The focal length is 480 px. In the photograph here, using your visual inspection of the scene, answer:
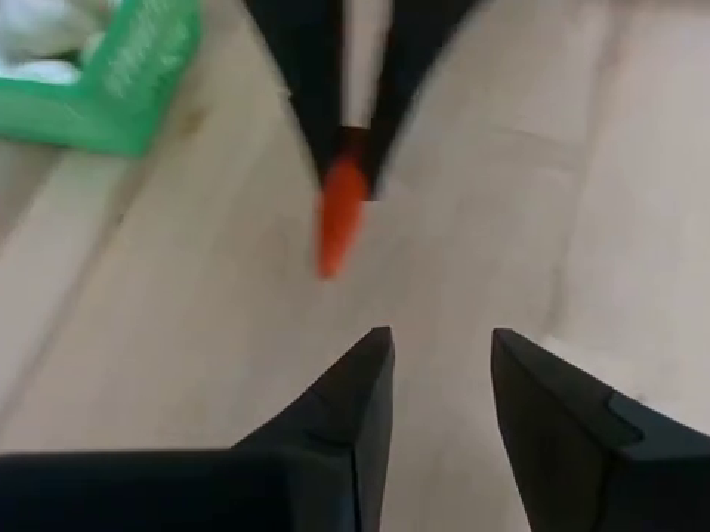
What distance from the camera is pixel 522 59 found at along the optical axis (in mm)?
231

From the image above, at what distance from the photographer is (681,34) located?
225 mm

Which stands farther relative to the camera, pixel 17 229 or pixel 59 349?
pixel 17 229

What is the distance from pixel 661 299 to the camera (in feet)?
0.576

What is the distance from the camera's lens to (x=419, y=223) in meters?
0.203

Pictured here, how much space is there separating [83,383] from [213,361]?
52mm

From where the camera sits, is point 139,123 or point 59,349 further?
point 139,123

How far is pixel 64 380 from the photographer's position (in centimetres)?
19.8

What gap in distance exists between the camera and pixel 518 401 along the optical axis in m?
0.083

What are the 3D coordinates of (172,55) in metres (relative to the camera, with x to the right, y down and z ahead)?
(-0.088, -0.102, 0.240)

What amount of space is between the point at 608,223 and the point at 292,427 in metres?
0.175

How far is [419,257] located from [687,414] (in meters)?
0.114

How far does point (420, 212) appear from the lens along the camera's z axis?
0.205 meters

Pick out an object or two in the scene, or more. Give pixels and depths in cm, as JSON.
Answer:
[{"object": "stick", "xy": [340, 215], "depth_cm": 12.7}]

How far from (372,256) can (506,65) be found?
12.1 centimetres

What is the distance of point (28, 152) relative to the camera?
0.247 m

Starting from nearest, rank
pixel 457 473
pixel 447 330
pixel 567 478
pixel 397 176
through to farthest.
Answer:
pixel 567 478
pixel 457 473
pixel 447 330
pixel 397 176

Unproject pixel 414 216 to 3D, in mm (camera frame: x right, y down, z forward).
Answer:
(26, -21, 205)
